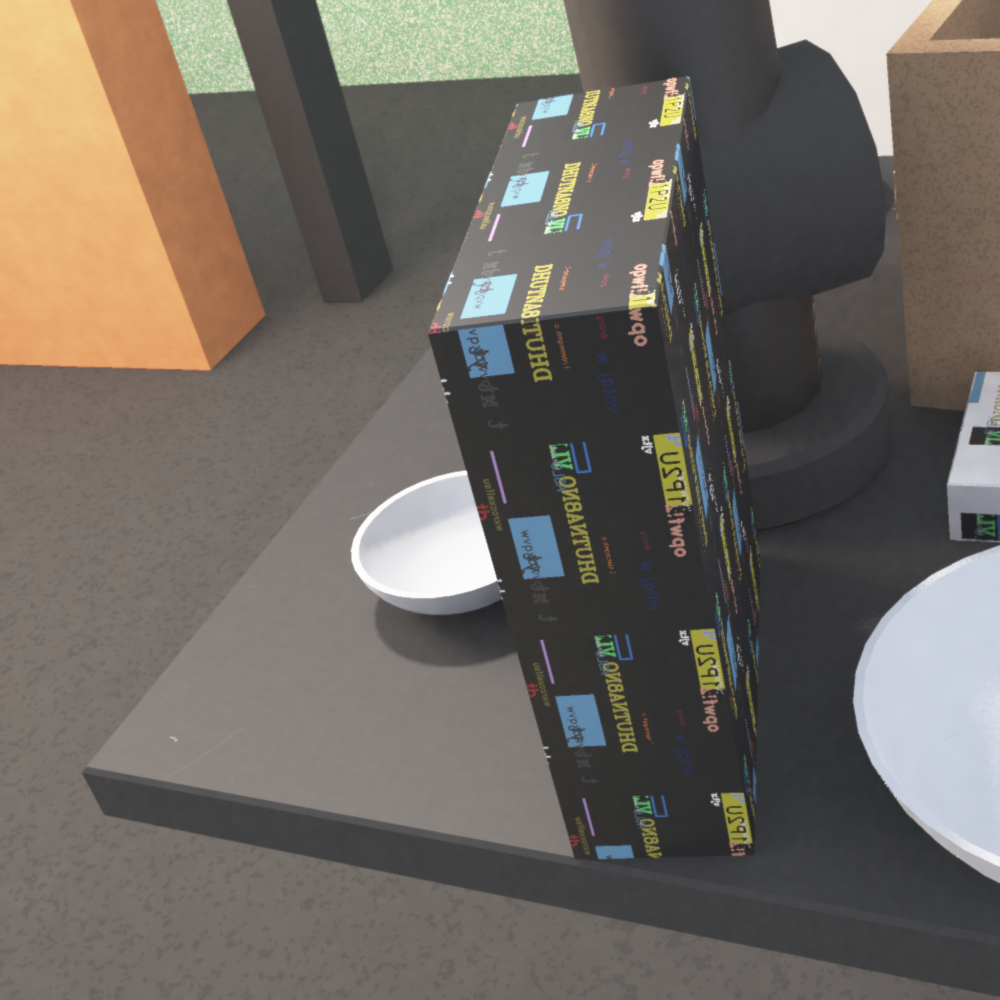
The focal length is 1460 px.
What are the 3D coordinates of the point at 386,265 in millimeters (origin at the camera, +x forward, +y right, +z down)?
(2919, -228, -470)

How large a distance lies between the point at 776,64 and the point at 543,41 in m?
3.245

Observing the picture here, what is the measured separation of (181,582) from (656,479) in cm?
186.4

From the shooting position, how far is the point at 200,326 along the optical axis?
2711 millimetres

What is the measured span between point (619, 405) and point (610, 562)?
5.4 cm

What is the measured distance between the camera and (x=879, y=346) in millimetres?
735

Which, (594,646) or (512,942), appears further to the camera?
(512,942)

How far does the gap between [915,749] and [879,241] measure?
21.6 cm

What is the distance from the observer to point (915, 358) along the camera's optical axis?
66.9 cm

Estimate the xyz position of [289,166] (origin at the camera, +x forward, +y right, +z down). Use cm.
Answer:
(271.7, -39.3, -62.2)

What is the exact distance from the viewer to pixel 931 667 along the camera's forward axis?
0.508 metres

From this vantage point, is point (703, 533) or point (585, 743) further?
point (585, 743)

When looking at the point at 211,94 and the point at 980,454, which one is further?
the point at 211,94

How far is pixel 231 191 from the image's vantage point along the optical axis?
3.525 meters

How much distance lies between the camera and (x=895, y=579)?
0.587 m

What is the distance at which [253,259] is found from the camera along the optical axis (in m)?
3.149

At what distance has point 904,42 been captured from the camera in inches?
23.52
